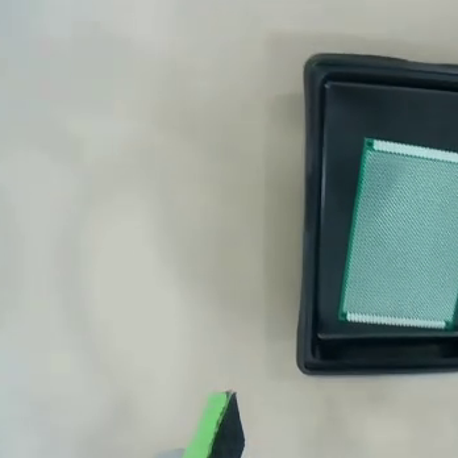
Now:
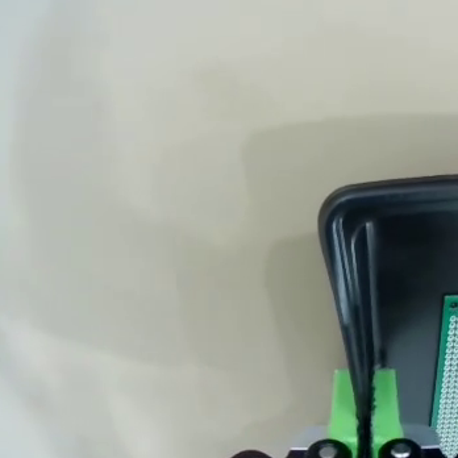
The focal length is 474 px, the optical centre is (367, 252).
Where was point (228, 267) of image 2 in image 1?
[247, 106]
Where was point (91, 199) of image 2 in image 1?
[175, 60]
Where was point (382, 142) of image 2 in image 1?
[339, 49]
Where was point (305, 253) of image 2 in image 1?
[291, 103]
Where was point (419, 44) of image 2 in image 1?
[364, 3]
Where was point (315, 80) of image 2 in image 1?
[310, 15]
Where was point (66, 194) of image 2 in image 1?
[160, 56]
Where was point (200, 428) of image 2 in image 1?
[205, 216]
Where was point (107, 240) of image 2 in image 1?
[179, 84]
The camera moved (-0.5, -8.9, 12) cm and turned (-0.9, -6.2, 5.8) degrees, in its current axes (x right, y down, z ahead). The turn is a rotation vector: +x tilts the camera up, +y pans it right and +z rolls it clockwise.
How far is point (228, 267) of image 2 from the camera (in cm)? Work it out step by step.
In image 1: (247, 106)
Lens distortion: too large to triangulate
Depth ≈ 15.1 cm
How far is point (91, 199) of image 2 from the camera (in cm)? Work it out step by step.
In image 1: (175, 60)
Lens distortion: too large to triangulate
Depth ≈ 13.9 cm
